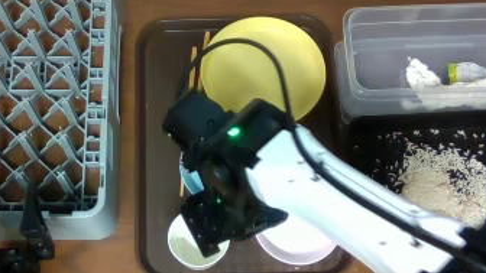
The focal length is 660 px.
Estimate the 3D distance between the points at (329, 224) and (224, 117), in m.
0.18
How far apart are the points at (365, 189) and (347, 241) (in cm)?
4.5
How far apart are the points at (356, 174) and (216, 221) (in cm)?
24.8
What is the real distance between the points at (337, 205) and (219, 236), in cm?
24.3
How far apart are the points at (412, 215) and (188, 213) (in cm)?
32.9
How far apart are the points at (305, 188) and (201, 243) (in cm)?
25.1
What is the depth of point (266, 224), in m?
0.75
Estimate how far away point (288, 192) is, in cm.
54.6
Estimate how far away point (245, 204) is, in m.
0.68
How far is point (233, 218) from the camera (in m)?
0.72
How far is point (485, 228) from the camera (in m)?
0.45
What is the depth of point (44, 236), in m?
0.71
